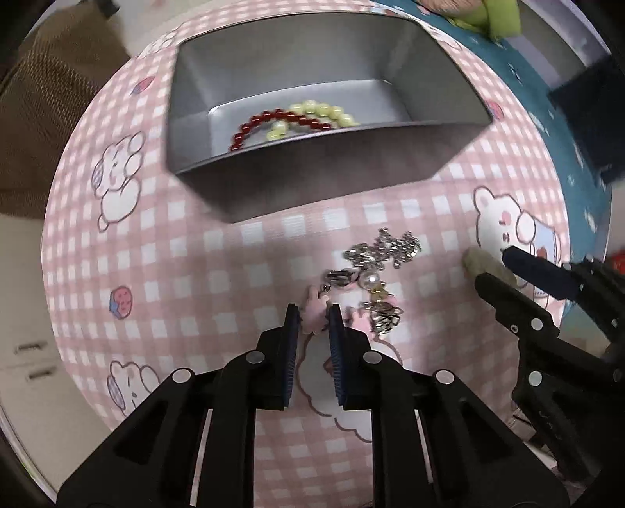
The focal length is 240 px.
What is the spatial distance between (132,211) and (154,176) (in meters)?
0.03

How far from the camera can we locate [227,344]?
0.11 meters

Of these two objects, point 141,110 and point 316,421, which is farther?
point 141,110

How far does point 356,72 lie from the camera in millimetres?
132

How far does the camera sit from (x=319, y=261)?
4.58 inches

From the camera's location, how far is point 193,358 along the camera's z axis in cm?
10.6

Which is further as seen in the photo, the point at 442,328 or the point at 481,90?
the point at 481,90

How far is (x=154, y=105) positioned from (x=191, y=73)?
0.07 m

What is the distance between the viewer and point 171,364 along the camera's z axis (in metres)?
0.10

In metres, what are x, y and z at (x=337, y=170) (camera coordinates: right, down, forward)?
(0.009, -0.031, 0.089)

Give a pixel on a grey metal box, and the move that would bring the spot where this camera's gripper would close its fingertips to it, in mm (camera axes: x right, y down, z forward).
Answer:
(312, 176), offset (0, -63, -43)

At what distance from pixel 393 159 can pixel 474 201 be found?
0.08 metres

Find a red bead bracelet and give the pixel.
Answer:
(272, 115)

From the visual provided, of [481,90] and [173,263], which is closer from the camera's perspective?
[173,263]

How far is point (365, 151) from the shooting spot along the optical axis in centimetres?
7.8

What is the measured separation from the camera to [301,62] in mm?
115

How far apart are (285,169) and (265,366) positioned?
0.07m

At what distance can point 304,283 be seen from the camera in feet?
0.38

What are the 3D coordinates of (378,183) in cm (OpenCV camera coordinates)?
(3.3, -3.4, 11.4)

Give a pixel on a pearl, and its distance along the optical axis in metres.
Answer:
[369,279], 0.116 metres

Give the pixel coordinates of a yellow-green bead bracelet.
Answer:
(324, 111)
